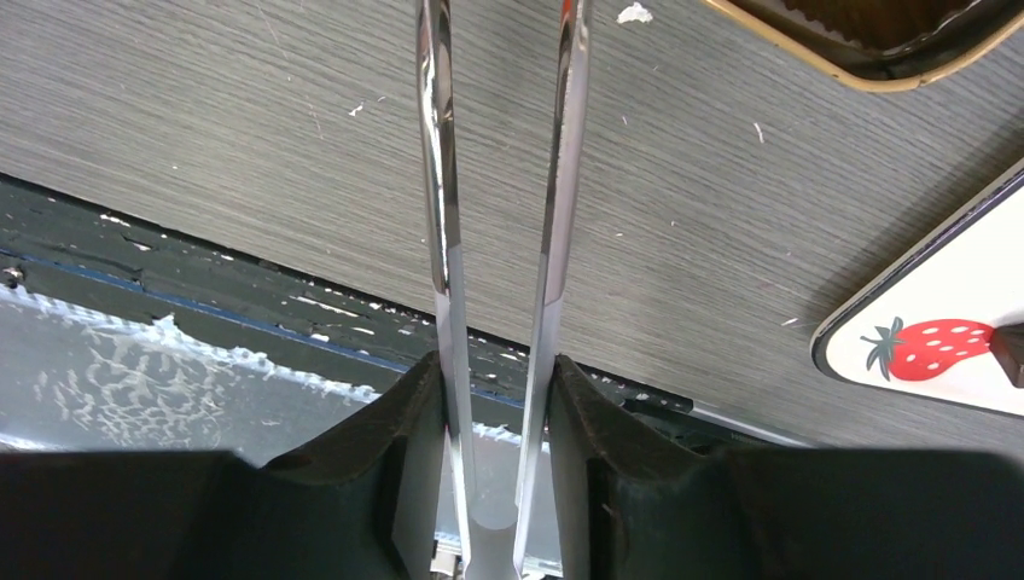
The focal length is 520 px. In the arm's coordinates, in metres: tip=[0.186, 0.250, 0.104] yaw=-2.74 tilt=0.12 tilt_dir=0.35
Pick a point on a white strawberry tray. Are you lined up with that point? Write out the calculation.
White strawberry tray: pixel (905, 337)
Going straight down, the gripper lands at: (525, 161)
Error right in the picture ≈ 0.199 m
Error up in the picture ≈ -0.090 m
Picture right, in the arm's axes = (cos(yaw), sin(yaw)) = (cos(-2.74), sin(-2.74)) = (-0.920, -0.391)
Picture up, in the arm's axes = (-sin(yaw), cos(yaw)) = (0.391, -0.920)
Move = error right × picture right + error up × picture up = 0.199 × (-0.920, -0.391) + (-0.090) × (0.391, -0.920) = (-0.218, 0.005) m
Goal = tip + move = (0.186, 0.250) + (-0.218, 0.005) = (-0.032, 0.255) m
Distance to move = √((-0.218)² + 0.005²) = 0.218 m
Lined up (within 0.02 m)? 0.218 ≥ 0.02, so no
